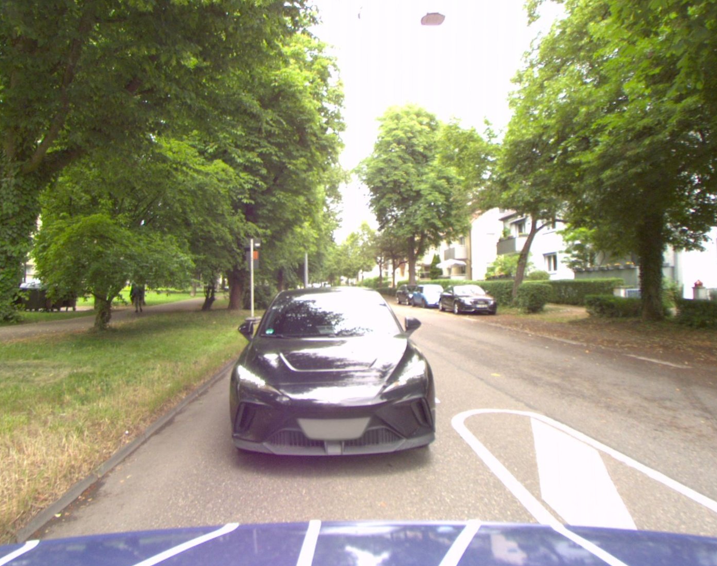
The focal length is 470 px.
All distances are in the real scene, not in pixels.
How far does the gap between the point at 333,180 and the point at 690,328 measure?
39952 mm

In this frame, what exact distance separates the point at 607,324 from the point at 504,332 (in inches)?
140

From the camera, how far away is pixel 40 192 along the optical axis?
6.25 m

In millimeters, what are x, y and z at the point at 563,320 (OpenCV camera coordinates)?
(7892, 1461, 19317)

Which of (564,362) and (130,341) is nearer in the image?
(564,362)

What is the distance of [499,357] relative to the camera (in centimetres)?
1034

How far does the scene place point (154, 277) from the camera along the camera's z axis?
988 centimetres

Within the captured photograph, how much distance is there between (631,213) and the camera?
12.8 meters

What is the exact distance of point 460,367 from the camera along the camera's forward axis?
910 cm

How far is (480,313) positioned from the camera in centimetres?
2157

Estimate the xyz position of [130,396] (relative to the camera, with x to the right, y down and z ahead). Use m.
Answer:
(-3.09, 1.52, 6.05)

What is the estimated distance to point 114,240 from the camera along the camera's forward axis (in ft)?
32.3

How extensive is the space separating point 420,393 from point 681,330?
1213cm

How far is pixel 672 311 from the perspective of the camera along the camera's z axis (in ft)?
49.8

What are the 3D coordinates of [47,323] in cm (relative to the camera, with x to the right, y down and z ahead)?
(-1125, 148, 1598)

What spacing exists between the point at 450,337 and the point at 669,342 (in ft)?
17.2

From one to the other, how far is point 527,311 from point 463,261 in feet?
87.8

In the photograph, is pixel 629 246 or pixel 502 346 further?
pixel 629 246

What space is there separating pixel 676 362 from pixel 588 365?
1720 mm

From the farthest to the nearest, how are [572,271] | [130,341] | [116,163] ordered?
1. [572,271]
2. [130,341]
3. [116,163]

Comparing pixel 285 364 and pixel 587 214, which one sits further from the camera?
pixel 587 214

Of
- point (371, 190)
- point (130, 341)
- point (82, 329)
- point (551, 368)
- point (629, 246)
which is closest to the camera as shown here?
point (551, 368)

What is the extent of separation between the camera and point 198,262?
13414 millimetres
